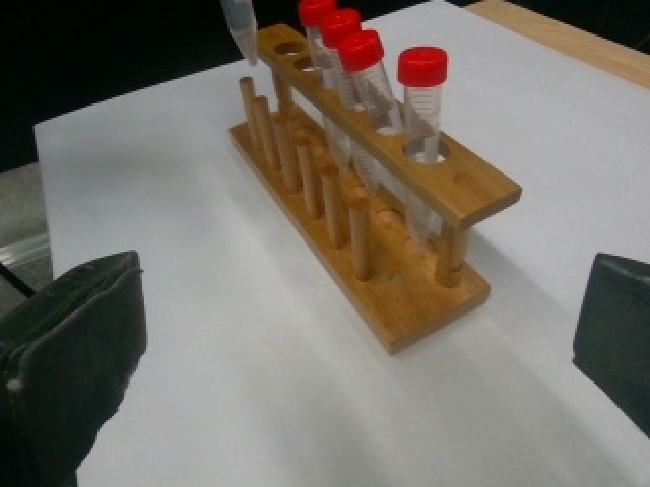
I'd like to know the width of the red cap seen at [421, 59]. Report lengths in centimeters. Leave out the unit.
1.9

